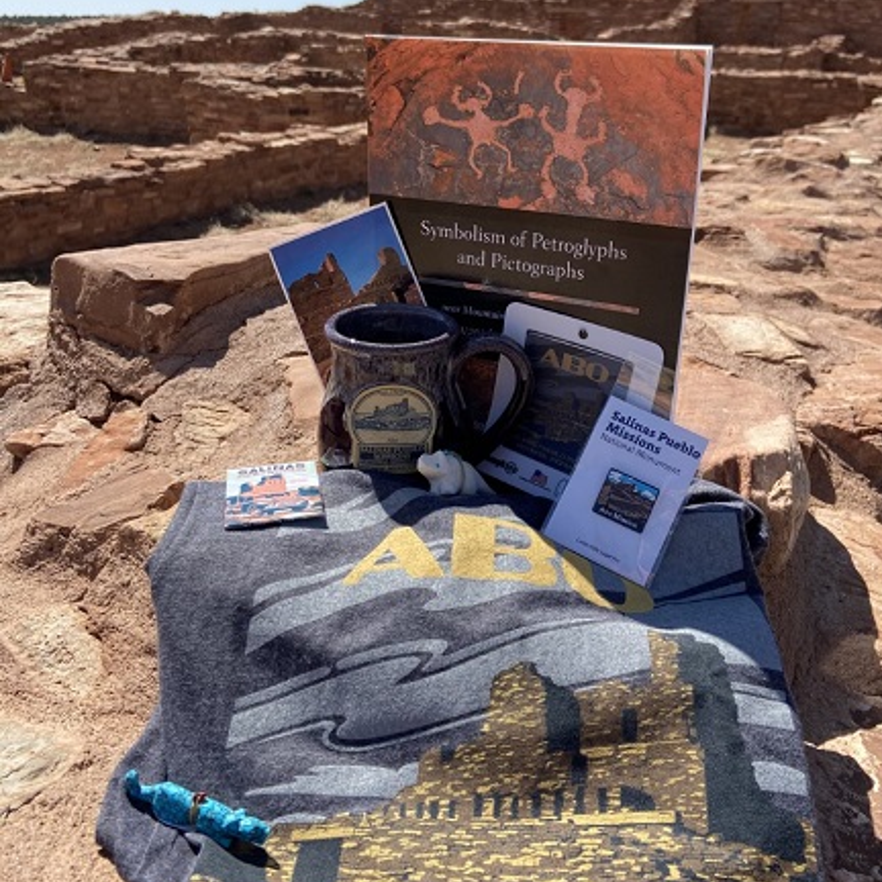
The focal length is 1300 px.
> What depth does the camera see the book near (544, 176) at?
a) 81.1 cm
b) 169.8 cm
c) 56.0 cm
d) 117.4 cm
a
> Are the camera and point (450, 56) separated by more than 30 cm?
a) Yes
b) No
a
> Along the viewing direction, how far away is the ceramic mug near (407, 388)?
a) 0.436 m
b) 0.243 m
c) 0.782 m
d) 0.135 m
c
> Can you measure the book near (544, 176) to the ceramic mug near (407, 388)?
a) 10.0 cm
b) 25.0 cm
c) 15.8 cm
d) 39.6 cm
c
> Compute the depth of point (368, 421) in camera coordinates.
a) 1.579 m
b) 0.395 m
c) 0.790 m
c
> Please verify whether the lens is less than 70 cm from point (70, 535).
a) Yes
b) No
b
